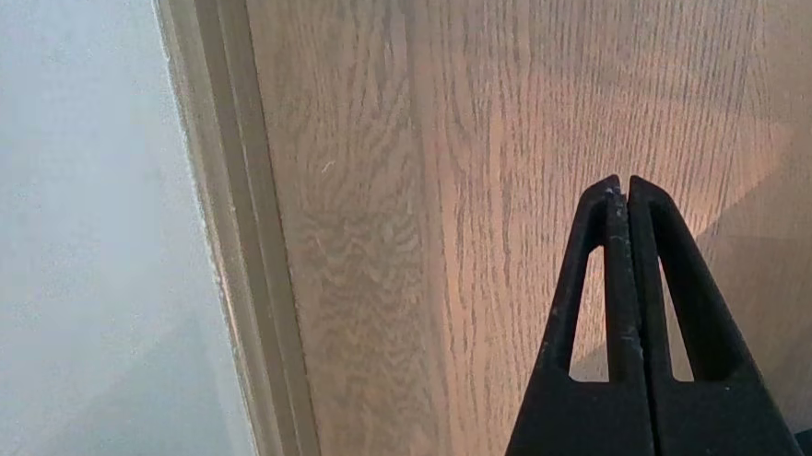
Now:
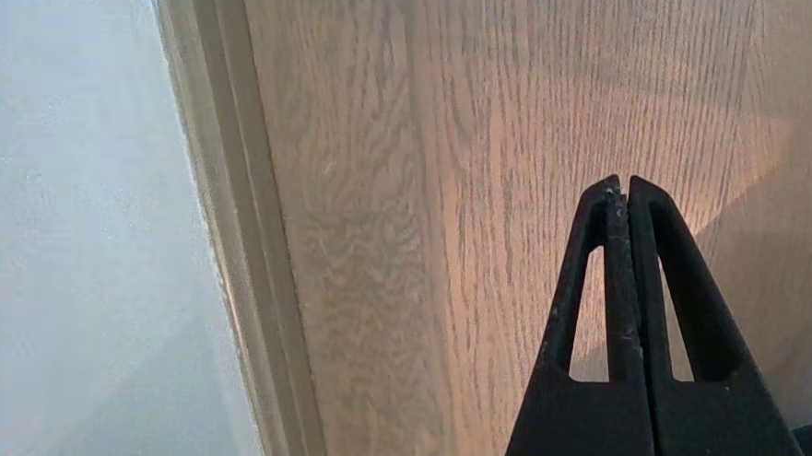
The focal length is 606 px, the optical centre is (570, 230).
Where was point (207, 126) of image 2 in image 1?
[206, 124]
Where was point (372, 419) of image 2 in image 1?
[368, 420]
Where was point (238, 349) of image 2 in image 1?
[234, 348]
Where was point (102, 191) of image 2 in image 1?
[100, 187]
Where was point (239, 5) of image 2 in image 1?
[240, 2]
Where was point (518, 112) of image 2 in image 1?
[518, 114]
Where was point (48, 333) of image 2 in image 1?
[43, 330]
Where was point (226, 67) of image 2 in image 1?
[226, 65]
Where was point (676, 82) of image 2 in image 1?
[677, 86]
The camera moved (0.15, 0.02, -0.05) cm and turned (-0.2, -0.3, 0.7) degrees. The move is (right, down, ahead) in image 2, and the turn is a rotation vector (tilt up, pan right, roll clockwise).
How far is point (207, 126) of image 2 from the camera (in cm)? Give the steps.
In image 1: (206, 124)
Lens distortion: small
With the camera's turn undone = (206, 124) rotated by (0.2, 0.3, -0.7) degrees = (209, 127)
Shift in x = 209 - 207 = 2 px, too small to triangulate
Depth by eye: about 40.7 cm
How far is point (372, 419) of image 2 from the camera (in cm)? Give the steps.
In image 1: (368, 420)
Lens distortion: small
With the camera's turn undone = (368, 420) rotated by (0.2, 0.3, -0.7) degrees = (374, 420)
Shift in x = 374 - 372 = 2 px, too small to triangulate
Depth by eye: about 59.7 cm
